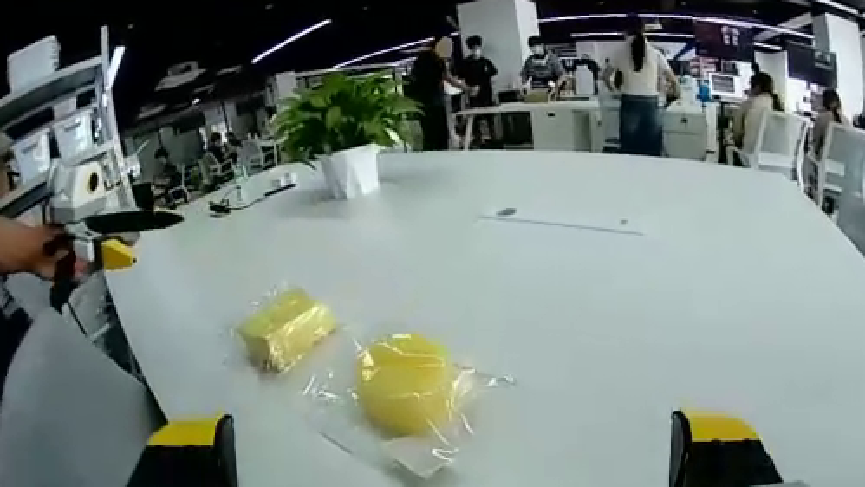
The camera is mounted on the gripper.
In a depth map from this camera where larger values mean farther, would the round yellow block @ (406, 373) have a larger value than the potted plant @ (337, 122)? no
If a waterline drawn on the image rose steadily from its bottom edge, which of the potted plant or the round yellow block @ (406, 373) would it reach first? the round yellow block
